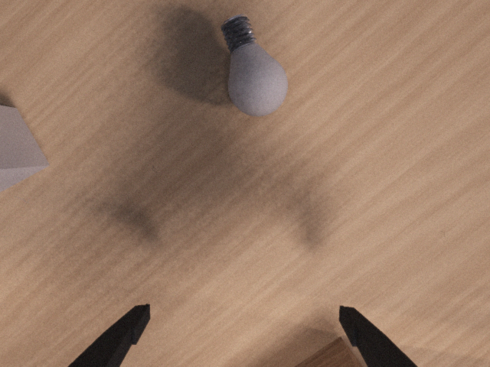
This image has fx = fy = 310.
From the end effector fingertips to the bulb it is 9.9 cm.
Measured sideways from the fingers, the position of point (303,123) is 3.0 cm right.
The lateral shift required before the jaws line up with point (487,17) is 12.0 cm right.
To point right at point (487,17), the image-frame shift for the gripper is up.
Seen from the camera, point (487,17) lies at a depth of 15.6 cm.
